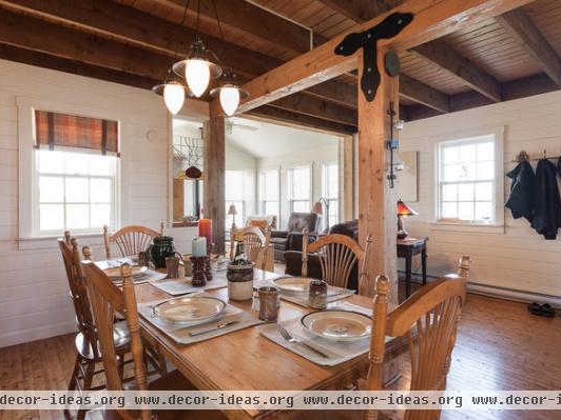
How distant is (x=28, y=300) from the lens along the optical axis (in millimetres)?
2885

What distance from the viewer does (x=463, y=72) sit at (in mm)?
3541

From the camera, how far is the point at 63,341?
2.85 metres

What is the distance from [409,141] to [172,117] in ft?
12.1

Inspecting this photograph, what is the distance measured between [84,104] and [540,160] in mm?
5176

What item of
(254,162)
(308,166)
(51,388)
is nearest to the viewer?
(51,388)

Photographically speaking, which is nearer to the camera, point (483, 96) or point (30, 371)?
point (30, 371)

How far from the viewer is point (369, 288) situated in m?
2.23

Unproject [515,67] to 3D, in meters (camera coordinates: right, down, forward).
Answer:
(2.76, -1.68, 3.82)

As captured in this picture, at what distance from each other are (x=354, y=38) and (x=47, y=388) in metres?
3.30

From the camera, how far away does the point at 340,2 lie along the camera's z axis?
7.33 ft

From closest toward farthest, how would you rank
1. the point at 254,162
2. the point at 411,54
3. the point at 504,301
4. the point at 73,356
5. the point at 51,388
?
the point at 51,388 → the point at 73,356 → the point at 411,54 → the point at 504,301 → the point at 254,162

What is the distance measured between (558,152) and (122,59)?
494 centimetres

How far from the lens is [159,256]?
2.16m

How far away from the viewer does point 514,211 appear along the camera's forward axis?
13.2 feet

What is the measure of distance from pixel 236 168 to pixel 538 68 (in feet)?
22.9

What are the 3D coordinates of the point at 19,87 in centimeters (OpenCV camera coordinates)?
(-239, -112, 284)

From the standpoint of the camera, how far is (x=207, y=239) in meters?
2.05

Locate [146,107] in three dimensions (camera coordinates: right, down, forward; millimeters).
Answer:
(-1548, -1175, 3605)

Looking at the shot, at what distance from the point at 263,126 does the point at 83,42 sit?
5.23 m

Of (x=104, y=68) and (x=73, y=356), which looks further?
(x=104, y=68)

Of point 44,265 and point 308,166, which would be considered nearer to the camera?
point 44,265

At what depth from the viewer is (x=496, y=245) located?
4.30 m
